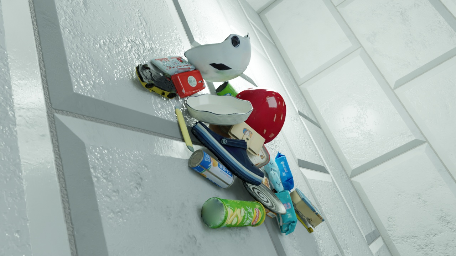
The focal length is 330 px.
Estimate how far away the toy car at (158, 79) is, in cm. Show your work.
Opposite edges: (135, 69), (177, 95)
Physical size ≈ 13.1 cm
Size in pixels = √((177 − 135)² + (95 − 69)²) = 49 px
Distance from the camera = focal length × physical size / size in pixels = 330 × 13.1 / 49 = 88.2 cm
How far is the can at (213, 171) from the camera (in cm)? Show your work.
Opposite edges: (190, 155), (232, 183)
Physical size ≈ 13.5 cm
Size in pixels = √((232 − 190)² + (183 − 155)²) = 50 px
Distance from the camera = focal length × physical size / size in pixels = 330 × 13.5 / 50 = 89.1 cm
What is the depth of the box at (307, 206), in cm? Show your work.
Opposite edges: (291, 192), (318, 224)
Physical size ≈ 17.1 cm
Size in pixels = √((318 − 291)² + (224 − 192)²) = 42 px
Distance from the camera = focal length × physical size / size in pixels = 330 × 17.1 / 42 = 134.4 cm
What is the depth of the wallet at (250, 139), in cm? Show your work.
Opposite edges: (231, 126), (260, 150)
Physical size ≈ 11.6 cm
Size in pixels = √((260 − 231)² + (150 − 126)²) = 38 px
Distance from the camera = focal length × physical size / size in pixels = 330 × 11.6 / 38 = 100.7 cm
